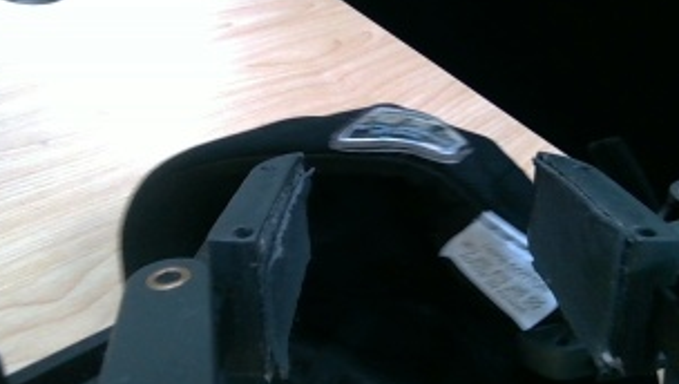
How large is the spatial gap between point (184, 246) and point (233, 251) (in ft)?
0.424

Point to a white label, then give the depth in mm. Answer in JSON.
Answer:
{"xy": [492, 269], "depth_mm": 154}

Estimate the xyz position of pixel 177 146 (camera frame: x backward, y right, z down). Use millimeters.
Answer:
(-299, -97, -28)

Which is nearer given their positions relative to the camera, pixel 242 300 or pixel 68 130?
pixel 242 300

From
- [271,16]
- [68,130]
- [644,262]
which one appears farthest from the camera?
[271,16]

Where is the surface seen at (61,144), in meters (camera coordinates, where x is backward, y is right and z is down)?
(-0.279, -0.155, -0.027)

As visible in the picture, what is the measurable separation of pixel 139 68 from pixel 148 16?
0.070 metres

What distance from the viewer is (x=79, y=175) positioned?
0.877 feet

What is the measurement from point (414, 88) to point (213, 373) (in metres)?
0.376

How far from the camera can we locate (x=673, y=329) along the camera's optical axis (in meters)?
0.068

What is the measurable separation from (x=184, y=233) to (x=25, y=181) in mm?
122

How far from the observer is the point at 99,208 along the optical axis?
0.257 meters

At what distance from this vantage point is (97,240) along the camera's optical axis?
0.244 metres

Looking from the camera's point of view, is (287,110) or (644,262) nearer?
(644,262)

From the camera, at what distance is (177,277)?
0.071 metres

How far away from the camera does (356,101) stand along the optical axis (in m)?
0.372

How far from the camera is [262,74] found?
14.50 inches

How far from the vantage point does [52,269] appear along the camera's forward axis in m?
0.230
